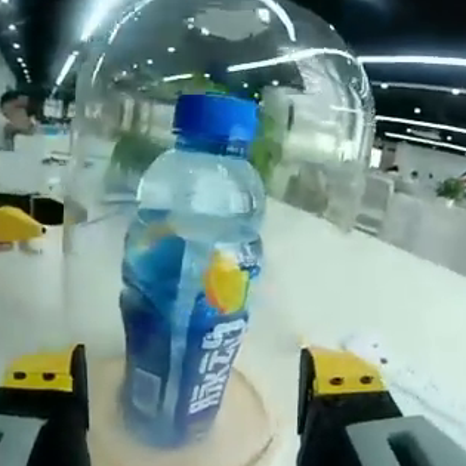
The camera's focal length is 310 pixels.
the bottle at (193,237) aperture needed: 6 centimetres
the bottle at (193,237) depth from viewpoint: 13 centimetres
